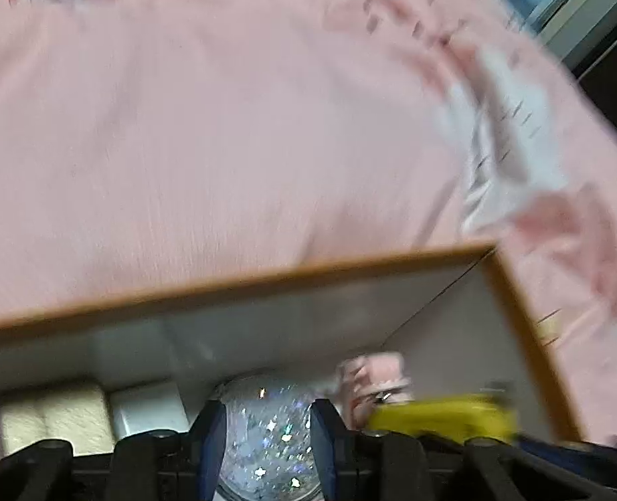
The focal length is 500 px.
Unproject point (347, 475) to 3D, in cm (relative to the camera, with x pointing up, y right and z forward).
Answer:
(-4.6, 0.9, 9.6)

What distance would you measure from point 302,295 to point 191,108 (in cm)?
15.3

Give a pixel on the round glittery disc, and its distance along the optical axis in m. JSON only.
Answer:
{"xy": [264, 446], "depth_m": 0.224}

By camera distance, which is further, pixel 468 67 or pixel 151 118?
pixel 468 67

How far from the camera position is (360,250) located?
0.859ft

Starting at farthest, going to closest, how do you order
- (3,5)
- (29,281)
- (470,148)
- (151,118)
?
(470,148) → (3,5) → (151,118) → (29,281)

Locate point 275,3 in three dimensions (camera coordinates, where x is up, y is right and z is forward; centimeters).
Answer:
(23.4, -2.8, 42.9)

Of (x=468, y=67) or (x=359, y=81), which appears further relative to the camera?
(x=468, y=67)

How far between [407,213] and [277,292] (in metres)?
0.142

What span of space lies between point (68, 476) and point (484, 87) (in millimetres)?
428

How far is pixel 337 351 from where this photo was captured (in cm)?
25.9

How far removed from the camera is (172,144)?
0.254 metres

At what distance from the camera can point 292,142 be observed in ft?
0.924

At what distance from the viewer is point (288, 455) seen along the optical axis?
227 mm

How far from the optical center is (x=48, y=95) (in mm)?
253

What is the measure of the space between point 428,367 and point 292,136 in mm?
151

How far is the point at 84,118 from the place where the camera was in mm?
245

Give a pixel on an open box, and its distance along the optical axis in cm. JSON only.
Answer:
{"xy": [137, 309], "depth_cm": 14.1}

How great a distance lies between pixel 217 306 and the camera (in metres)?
0.160
